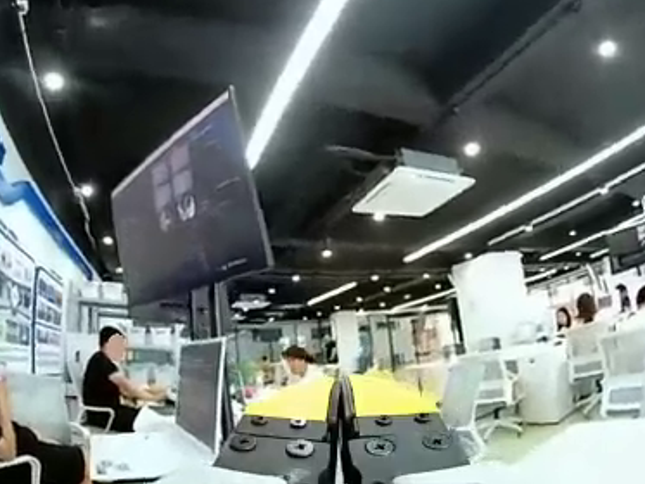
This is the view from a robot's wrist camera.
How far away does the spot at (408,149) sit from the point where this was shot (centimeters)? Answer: 322.1 cm
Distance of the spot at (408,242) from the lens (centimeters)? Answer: 520.4 cm
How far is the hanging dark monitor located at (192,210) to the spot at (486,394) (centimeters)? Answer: 314.9 cm
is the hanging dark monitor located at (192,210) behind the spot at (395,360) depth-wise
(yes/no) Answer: No
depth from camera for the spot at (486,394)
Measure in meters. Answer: 2.884 m
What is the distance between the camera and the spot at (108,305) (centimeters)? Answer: 429.2 cm
